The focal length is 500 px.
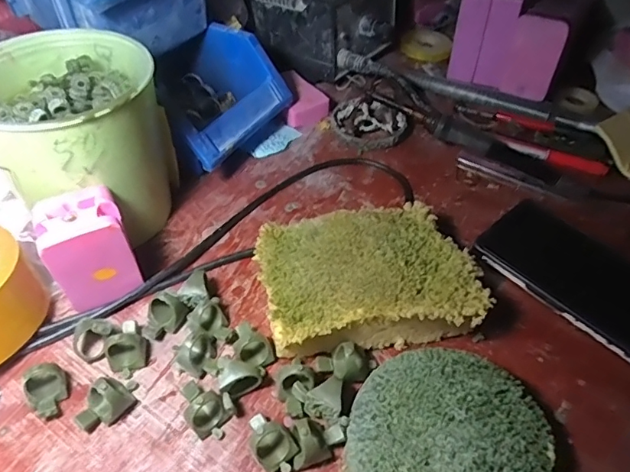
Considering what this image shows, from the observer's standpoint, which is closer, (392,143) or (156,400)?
(156,400)

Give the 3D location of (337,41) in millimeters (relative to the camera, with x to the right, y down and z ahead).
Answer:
(22, -190, 485)

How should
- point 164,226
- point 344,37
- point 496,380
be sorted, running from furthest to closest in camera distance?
point 344,37, point 164,226, point 496,380

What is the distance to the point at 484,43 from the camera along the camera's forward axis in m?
0.494

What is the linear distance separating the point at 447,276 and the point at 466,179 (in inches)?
5.85

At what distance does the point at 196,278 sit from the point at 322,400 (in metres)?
0.116

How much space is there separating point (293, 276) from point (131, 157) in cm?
12.9

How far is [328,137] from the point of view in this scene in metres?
0.464

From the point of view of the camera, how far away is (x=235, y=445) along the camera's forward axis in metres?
0.271

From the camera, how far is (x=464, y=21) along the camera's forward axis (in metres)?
0.495

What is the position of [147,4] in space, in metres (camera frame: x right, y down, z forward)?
(-0.126, -0.174, 0.374)

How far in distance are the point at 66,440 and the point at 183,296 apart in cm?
10.1

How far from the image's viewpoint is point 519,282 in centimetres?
34.8

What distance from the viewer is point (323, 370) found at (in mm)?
296

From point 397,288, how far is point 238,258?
12.3 cm

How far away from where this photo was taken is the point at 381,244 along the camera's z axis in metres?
0.318

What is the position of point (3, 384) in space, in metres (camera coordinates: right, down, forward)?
(-0.183, 0.087, 0.293)

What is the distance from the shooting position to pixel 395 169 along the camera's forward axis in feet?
1.426

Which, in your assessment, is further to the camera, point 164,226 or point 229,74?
point 229,74

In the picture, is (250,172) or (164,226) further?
(250,172)

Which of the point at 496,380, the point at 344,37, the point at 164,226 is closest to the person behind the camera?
the point at 496,380

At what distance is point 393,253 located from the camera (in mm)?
314

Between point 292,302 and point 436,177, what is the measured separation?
7.75 inches
